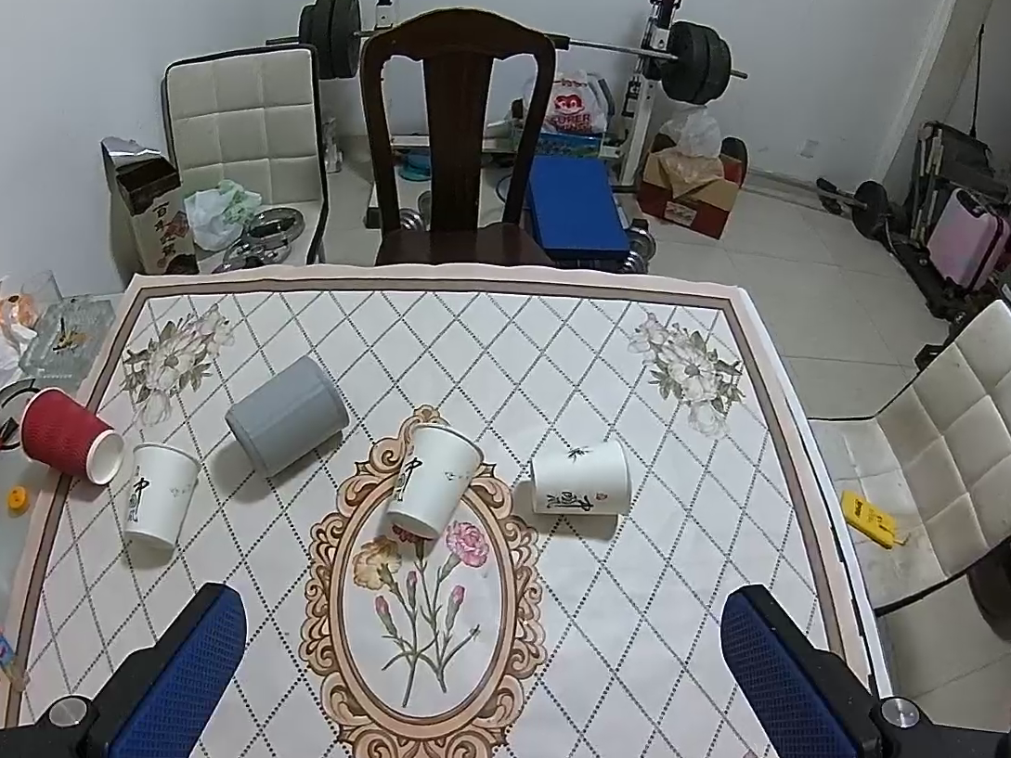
Query: In the picture, would the red cup at column 66, row 437 be moved right or left to get to the white printed cup at column 442, row 462?
Result: Right
Query: The grey cup at column 298, row 408: which way does the red cup at column 66, row 437 have to move to get there, right or left?
Result: Right
Query: The white printed cup at column 442, row 462 wider than 4 centimetres?
Result: Yes
